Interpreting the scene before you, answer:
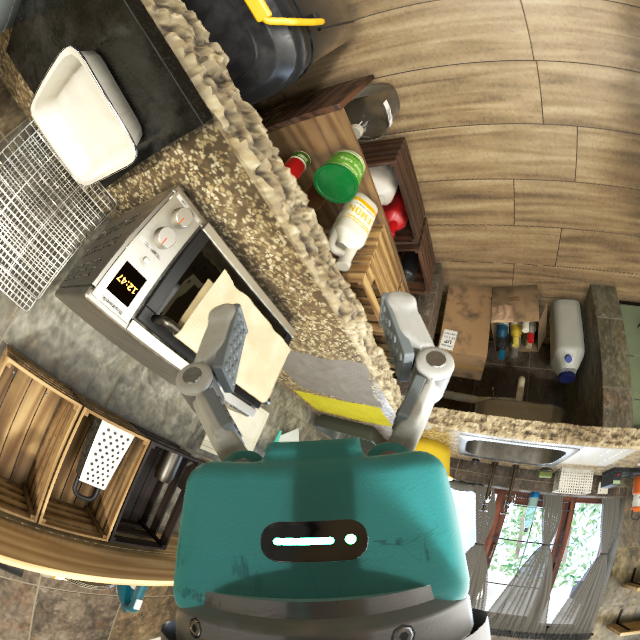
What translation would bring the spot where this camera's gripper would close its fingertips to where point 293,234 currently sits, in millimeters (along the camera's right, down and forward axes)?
(-46, -160, 431)

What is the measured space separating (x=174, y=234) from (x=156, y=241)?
0.036 meters

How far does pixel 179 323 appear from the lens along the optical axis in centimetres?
48.8

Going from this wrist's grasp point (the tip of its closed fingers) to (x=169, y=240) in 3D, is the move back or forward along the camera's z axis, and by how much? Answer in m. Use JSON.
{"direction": "forward", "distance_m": 0.353}

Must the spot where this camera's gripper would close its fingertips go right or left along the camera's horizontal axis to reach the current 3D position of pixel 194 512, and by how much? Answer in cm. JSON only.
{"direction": "left", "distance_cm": 2.2}

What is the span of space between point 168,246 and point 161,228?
0.035 meters

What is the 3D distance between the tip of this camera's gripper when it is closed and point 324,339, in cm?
75.6

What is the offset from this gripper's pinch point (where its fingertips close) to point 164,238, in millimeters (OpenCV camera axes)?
(-265, -140, 344)

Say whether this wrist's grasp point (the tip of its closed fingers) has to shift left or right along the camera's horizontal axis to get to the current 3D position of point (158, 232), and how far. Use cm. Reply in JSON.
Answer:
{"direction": "left", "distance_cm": 27.3}

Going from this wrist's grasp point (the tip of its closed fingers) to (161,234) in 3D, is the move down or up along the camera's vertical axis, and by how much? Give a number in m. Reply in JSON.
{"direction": "up", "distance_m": 0.146}

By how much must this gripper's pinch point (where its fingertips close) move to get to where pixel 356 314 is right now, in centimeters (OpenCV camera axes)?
(9.8, -1.4, 67.0)

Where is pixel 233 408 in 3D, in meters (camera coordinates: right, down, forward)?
(-0.205, 0.209, 0.679)

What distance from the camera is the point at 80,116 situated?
372mm

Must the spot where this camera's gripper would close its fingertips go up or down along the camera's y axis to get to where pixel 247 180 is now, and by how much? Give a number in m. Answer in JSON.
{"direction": "up", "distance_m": 0.234}

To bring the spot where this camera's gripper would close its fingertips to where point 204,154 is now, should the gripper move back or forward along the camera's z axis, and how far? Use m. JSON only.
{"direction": "forward", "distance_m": 0.318}

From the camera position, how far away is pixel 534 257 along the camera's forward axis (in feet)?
4.229

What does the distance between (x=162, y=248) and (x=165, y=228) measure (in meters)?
0.036

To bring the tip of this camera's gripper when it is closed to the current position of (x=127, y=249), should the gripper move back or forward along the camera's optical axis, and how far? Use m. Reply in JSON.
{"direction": "forward", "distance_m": 0.305}

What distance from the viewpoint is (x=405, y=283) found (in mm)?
1262

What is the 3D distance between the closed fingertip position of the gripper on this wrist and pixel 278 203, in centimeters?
43.2
